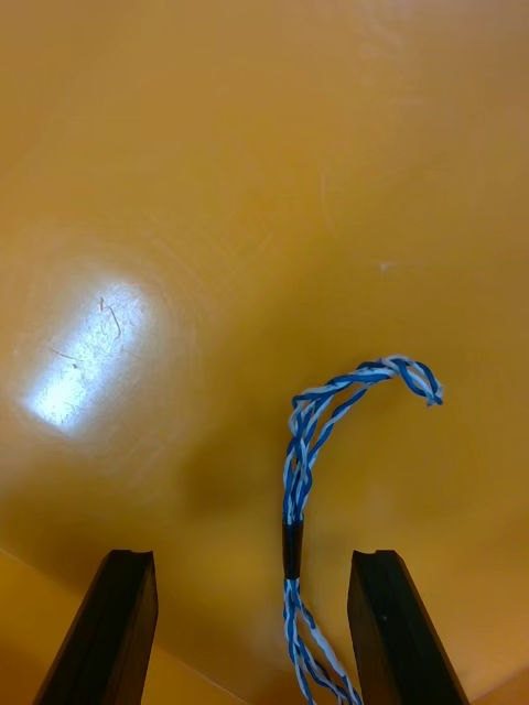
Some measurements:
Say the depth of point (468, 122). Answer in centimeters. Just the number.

8.6

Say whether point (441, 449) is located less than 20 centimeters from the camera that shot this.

Yes.

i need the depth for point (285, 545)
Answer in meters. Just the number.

0.120

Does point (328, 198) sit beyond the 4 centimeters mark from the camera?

Yes.

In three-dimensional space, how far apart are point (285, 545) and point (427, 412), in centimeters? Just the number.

5.3

